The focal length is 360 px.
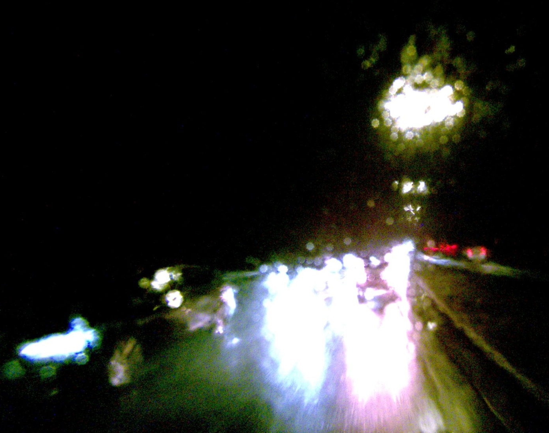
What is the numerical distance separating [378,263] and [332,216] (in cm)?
6043

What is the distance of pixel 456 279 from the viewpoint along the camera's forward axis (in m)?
13.4

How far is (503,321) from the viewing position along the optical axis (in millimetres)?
6141

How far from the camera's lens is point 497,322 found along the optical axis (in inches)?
238

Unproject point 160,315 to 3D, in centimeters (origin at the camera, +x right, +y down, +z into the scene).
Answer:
(-162, 146, 572)

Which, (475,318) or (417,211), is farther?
(417,211)

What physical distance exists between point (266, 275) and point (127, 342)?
27.1 metres

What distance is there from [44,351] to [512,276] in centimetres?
977

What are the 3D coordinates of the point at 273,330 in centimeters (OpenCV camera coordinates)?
(-4, 252, 804)

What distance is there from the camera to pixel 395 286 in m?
12.3

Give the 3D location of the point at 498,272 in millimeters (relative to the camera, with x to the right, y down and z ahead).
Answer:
(6872, 1663, 9823)

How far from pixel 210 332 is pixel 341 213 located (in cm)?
6484

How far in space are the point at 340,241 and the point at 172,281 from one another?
2631 inches

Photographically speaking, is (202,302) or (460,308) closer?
(202,302)

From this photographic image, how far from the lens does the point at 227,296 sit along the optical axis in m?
8.10

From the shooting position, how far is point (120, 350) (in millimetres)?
4868

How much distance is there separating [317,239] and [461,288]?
170ft

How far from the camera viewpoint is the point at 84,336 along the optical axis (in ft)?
15.4

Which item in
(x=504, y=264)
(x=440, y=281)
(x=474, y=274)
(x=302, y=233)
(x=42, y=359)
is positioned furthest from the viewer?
(x=302, y=233)

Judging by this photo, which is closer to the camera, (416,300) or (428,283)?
(416,300)

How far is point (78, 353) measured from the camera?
453 cm

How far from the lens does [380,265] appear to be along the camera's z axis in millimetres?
12410

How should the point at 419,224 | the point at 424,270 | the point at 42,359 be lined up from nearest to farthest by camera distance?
the point at 42,359
the point at 424,270
the point at 419,224
